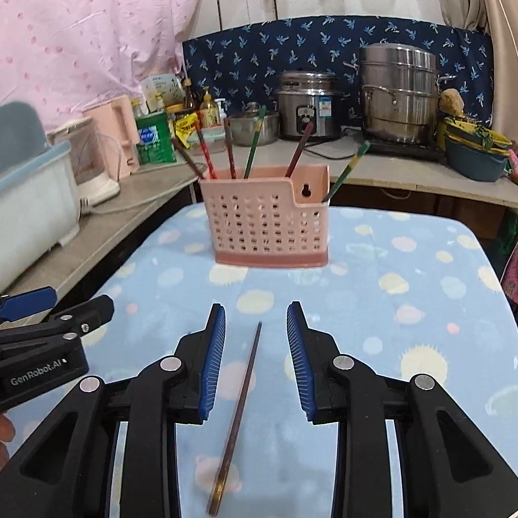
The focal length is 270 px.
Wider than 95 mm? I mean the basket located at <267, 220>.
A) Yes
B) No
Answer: A
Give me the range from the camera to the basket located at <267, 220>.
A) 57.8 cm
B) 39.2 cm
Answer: B
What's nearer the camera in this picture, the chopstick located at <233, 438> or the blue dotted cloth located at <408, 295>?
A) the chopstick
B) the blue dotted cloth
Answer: A
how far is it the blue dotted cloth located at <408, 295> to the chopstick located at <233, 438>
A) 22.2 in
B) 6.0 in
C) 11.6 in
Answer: C
